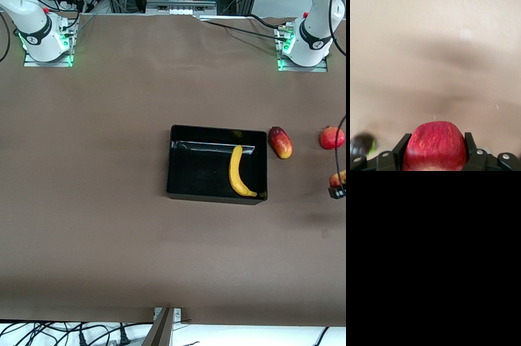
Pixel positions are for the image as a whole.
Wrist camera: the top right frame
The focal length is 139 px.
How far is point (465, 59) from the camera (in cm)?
27.2
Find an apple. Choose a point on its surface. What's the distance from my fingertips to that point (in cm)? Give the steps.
Where the fingertips would meet: pixel (438, 139), depth ~ 16.4 cm
Apple: pixel (435, 145), depth ~ 12.1 cm
Forward = object depth - fingertip depth = 12.1 - 16.4 = -4.3 cm
Right of the fingertips ~ 0.0 cm
Down from the fingertips ~ -1.1 cm
Straight-line distance = sqrt(forward**2 + right**2 + down**2) = sqrt((-4.3)**2 + 0.0**2 + (-1.1)**2) = 4.4 cm
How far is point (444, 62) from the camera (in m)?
0.279
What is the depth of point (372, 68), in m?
0.303
